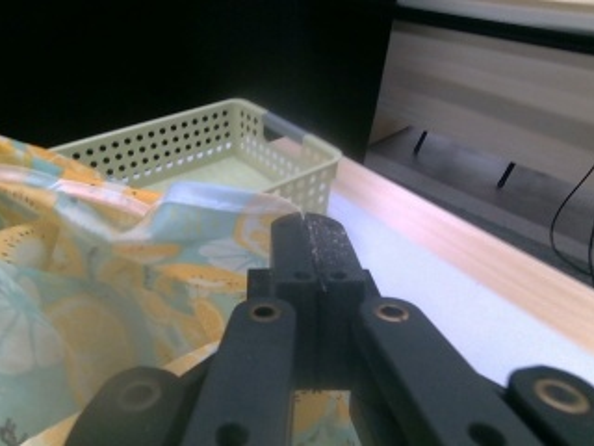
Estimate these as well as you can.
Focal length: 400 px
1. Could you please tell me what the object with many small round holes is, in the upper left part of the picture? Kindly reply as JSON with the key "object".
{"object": "plastic basket"}
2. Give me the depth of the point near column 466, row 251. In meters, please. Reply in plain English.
The depth is 0.445 m.
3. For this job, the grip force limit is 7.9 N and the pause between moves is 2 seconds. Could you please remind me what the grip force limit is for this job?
The grip force limit for this job is 7.9 N.
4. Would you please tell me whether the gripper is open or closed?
The gripper is closed, with its two fingertips together.
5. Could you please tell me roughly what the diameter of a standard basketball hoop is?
A standard basketball hoop has an inner diameter of about 45.7 cm, or 18 inches.
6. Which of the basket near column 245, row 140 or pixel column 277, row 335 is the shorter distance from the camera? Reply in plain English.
Pixel column 277, row 335.
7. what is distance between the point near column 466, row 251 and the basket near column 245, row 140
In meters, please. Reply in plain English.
approx 0.301 m
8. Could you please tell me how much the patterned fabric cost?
I'm sorry, but the price of the fabric can't be told from a photo.
